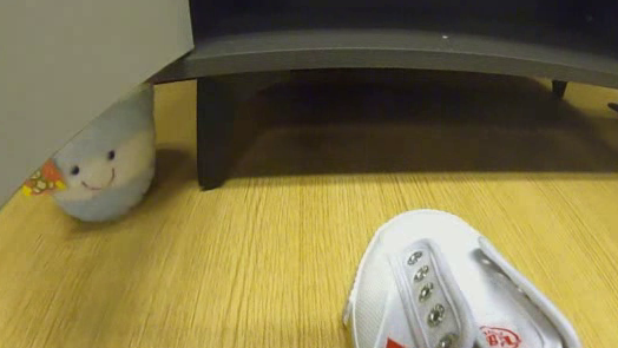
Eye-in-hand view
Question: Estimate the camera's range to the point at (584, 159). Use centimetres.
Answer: Around 33 centimeters

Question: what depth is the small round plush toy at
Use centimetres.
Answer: Around 24 centimeters

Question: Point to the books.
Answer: I can't tell, because I don't see any books.

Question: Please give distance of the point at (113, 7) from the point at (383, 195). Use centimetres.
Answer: Around 24 centimeters

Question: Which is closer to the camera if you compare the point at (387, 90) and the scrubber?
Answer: I can't spot any scrubber.

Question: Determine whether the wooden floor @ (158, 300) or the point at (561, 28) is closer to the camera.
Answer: The wooden floor @ (158, 300)

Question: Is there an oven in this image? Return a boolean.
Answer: False

